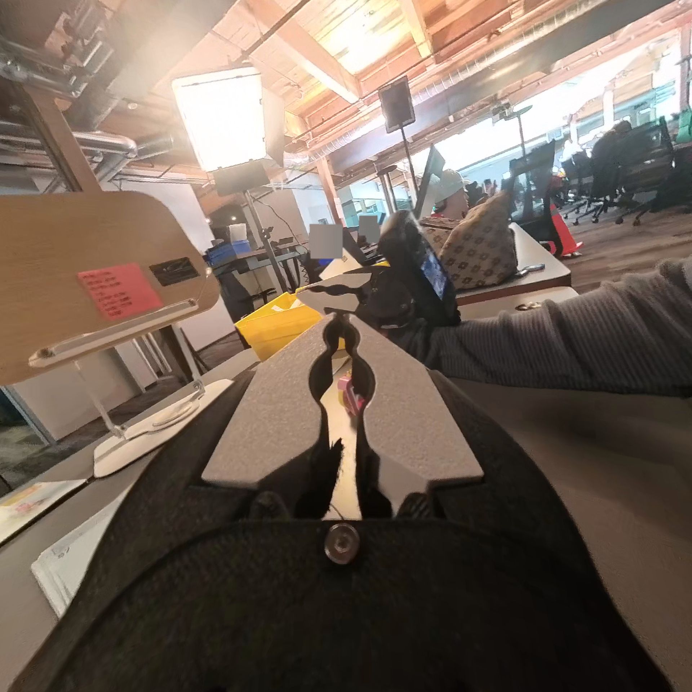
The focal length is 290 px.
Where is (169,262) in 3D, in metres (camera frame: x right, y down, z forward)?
(-0.306, -0.145, 0.502)

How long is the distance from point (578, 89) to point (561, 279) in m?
6.764

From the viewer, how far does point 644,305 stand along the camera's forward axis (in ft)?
0.662

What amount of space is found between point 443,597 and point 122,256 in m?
0.581

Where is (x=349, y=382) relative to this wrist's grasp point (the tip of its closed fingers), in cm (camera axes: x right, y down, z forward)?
(0.3, 5.3, 14.8)

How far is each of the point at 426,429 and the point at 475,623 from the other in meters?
0.039

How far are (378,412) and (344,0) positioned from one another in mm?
5236

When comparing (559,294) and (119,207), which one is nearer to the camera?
(559,294)

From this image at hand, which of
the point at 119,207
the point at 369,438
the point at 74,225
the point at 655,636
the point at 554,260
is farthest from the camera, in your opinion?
the point at 554,260

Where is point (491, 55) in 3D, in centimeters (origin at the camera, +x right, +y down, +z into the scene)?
(213.2, -425.0, 424.5)

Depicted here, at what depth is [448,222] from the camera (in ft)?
2.177

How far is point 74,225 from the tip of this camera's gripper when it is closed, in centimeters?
51.2

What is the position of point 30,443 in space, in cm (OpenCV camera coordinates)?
(-359.4, 110.7, 331.0)

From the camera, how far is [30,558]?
268 mm

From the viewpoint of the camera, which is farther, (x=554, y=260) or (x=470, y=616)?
(x=554, y=260)

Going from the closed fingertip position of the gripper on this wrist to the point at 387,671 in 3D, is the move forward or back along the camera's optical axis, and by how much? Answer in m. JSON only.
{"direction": "back", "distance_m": 0.114}

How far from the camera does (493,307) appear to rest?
489 millimetres

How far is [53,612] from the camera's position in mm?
203

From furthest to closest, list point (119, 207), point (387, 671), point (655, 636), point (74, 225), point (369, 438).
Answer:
point (119, 207), point (74, 225), point (655, 636), point (369, 438), point (387, 671)

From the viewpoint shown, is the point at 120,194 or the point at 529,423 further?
the point at 120,194

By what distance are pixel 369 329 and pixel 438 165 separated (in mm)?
1182

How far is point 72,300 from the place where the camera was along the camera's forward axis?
0.398m

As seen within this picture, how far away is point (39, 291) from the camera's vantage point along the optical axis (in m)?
0.377

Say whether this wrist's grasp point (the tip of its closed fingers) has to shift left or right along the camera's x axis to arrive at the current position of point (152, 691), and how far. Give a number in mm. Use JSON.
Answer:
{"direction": "left", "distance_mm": 24}

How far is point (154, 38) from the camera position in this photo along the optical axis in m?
2.061

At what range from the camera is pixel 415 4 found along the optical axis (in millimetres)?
3385

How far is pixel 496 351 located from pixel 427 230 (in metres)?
0.452
